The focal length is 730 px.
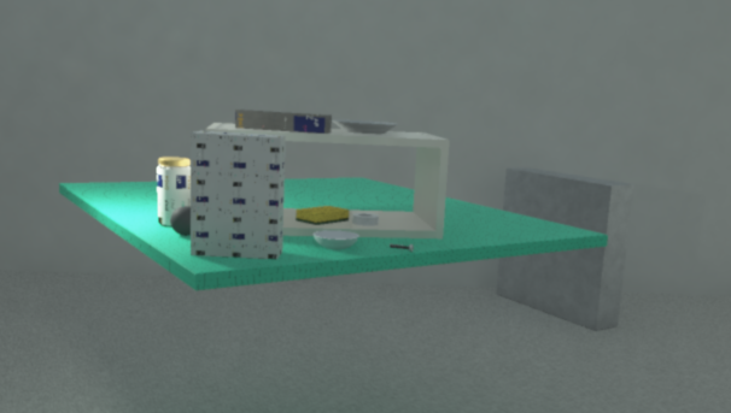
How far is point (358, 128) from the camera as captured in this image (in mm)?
1640

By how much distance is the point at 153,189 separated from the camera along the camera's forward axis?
84.28 inches

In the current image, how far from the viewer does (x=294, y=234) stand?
156.4 centimetres

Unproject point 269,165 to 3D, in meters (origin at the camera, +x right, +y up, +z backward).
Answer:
(-0.170, 0.073, -1.312)

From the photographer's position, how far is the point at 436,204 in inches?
63.30

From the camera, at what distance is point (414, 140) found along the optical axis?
1566mm

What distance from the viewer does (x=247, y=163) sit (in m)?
1.31

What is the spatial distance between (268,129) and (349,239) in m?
0.33

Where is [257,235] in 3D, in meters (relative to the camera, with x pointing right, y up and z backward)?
(-0.195, -0.053, -1.332)

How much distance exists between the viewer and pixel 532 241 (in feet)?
5.34

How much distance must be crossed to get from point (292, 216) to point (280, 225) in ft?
1.15

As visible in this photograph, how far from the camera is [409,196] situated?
225.9 centimetres

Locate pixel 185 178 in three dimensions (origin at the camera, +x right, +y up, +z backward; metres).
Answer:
(-0.385, 0.059, -1.586)

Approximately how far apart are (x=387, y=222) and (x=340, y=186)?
76.9 cm

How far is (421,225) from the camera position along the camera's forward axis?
166.1 centimetres
